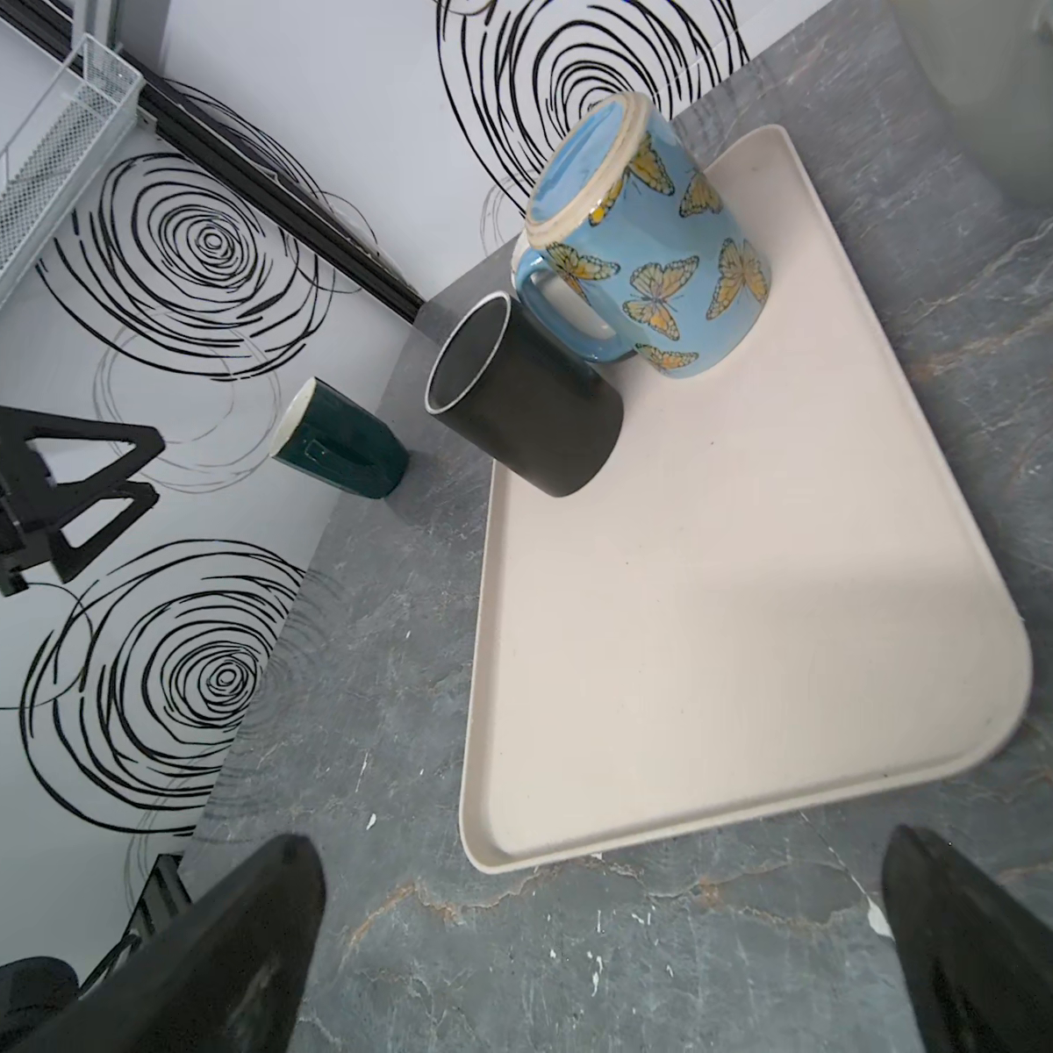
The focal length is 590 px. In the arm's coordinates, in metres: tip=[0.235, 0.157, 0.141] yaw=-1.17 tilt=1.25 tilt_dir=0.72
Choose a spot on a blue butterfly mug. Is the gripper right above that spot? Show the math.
Blue butterfly mug: pixel (652, 255)
Where the gripper would land: (908, 922)
Offset right in the image ≈ -0.011 m
Offset up in the image ≈ 0.253 m
Image right, in the arm's axes = (cos(yaw), sin(yaw)) = (cos(-1.17), sin(-1.17)) = (0.390, -0.921)
Image up, in the arm's axes = (-sin(yaw), cos(yaw)) = (0.921, 0.390)
Move = offset right · image right + offset up · image up = -0.011 · (0.390, -0.921) + 0.253 · (0.921, 0.390) = (0.229, 0.109) m
New position = tip + move = (0.235, 0.157) + (0.229, 0.109) = (0.464, 0.266) m
Length of the move = √(0.229² + 0.109²) = 0.254 m
Lined up (within 0.02 m)? 0.254 ≥ 0.02, so no
